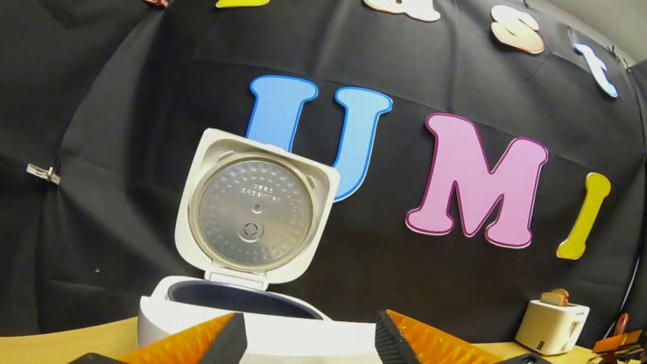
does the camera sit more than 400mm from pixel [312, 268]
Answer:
Yes
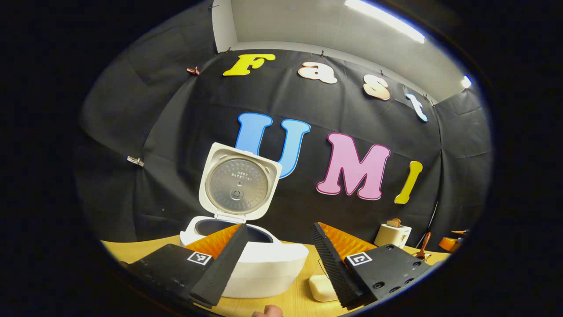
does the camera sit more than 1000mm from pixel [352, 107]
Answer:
No
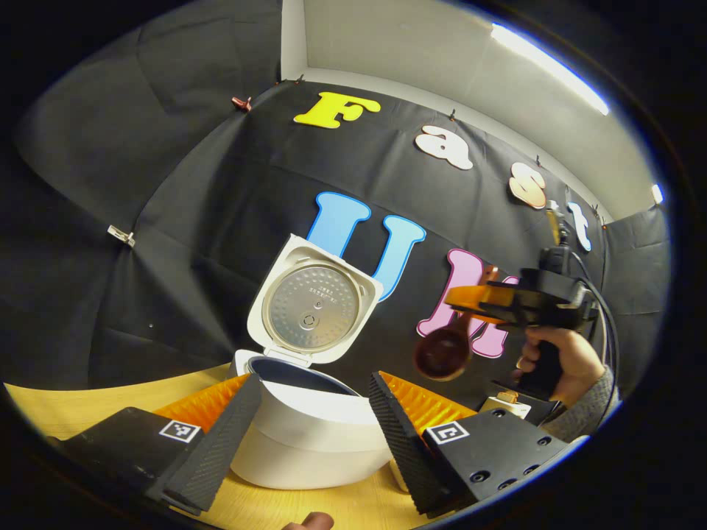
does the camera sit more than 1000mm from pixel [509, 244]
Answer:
No
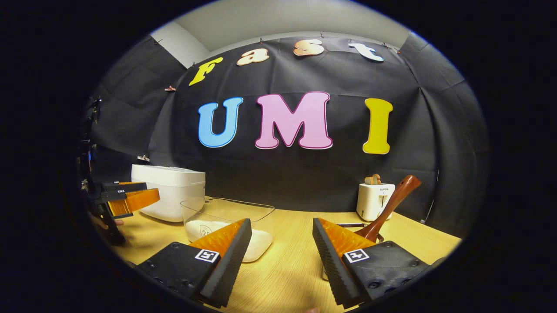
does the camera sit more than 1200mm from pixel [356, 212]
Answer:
No
